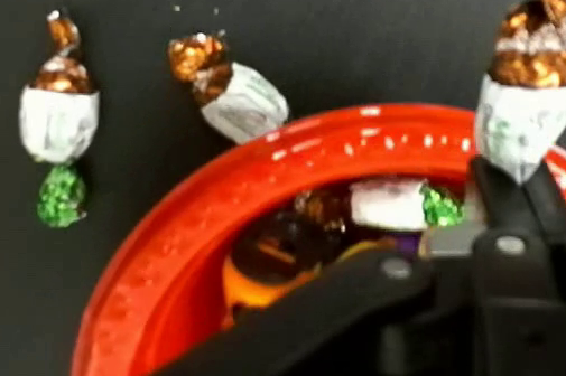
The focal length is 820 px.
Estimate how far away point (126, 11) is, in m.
0.245
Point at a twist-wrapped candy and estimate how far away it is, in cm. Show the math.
Position in the image: (242, 103)
Edge pixels: (201, 111), (243, 65)
Size in the image = sqrt((243 - 201)**2 + (111 - 65)**2) = 62 px
Physical size ~ 1.8 cm
Depth = focal length * physical size / size in the image = 820 * 1.8 / 62 = 23.8 cm
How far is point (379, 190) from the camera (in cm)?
22.9
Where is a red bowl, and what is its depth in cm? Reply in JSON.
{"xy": [157, 304], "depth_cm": 21.4}
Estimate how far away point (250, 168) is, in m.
0.209
